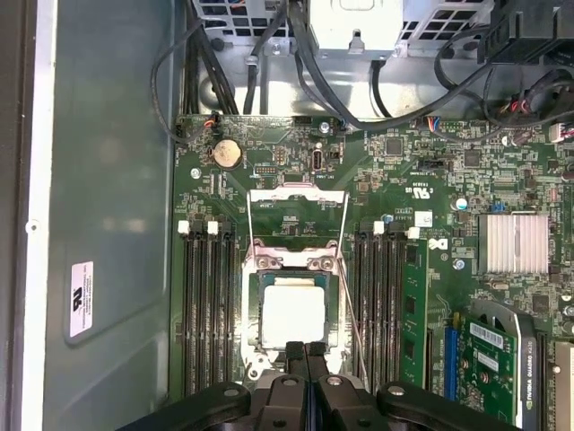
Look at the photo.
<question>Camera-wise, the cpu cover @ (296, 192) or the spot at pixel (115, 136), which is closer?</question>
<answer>the spot at pixel (115, 136)</answer>
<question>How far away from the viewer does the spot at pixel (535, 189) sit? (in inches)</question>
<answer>10.3 inches</answer>
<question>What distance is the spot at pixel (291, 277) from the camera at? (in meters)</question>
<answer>0.255 meters</answer>
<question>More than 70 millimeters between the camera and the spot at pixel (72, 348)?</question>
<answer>yes</answer>
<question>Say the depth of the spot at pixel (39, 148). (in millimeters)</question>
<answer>115 millimeters</answer>
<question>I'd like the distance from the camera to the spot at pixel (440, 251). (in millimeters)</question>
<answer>261 millimeters</answer>
